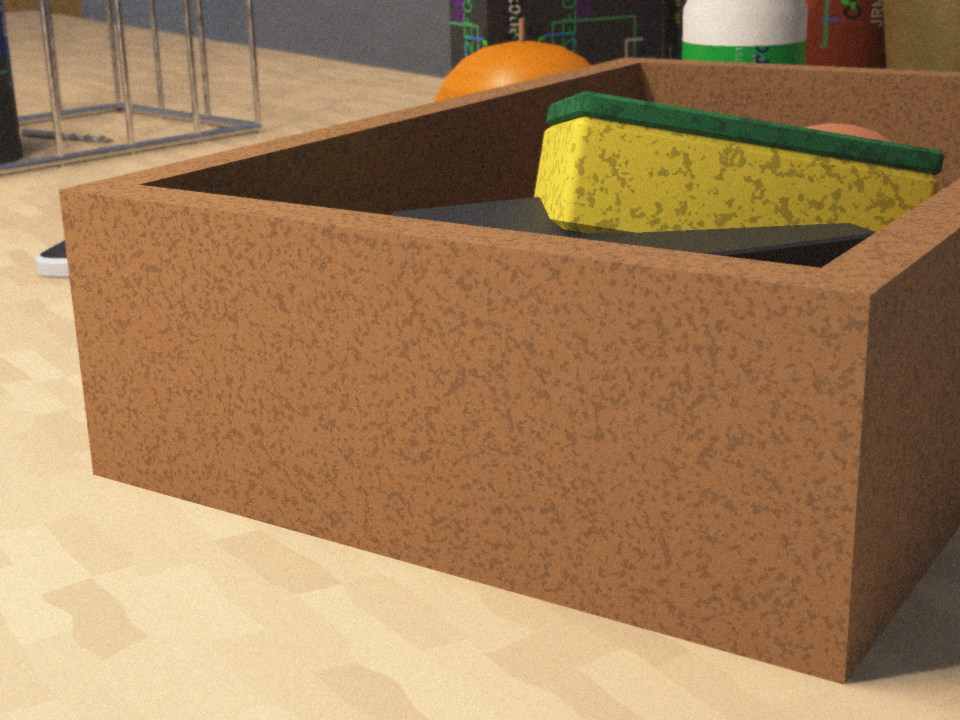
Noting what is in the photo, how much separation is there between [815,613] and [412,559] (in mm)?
93

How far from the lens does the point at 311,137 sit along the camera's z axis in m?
0.41

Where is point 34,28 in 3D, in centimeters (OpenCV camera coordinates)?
(-53.1, -39.5, 167.1)

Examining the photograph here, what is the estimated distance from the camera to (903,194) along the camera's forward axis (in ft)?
1.16

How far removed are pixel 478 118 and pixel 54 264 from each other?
19.2 centimetres

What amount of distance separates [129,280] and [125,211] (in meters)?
0.02

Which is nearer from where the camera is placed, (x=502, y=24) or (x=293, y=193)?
(x=293, y=193)

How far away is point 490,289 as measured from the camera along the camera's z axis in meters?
0.28

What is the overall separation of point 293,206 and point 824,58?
0.42m

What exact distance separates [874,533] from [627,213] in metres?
0.12

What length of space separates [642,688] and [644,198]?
0.436 feet

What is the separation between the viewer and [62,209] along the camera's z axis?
0.34 m

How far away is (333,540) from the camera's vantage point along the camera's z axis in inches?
12.70

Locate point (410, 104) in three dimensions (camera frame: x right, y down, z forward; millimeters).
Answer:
(-49, -181, 991)

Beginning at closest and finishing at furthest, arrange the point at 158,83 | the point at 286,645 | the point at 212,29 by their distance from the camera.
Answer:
the point at 286,645 → the point at 158,83 → the point at 212,29

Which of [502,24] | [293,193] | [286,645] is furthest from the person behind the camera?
[502,24]

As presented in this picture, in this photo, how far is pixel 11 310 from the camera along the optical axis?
513mm

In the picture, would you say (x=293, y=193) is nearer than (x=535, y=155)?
Yes

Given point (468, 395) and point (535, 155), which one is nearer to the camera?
point (468, 395)

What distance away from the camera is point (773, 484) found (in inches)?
10.09

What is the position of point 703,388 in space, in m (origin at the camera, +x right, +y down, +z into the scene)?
(0.041, 0.005, 0.259)

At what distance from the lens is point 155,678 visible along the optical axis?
26.8 cm

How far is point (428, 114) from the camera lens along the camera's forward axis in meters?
0.44
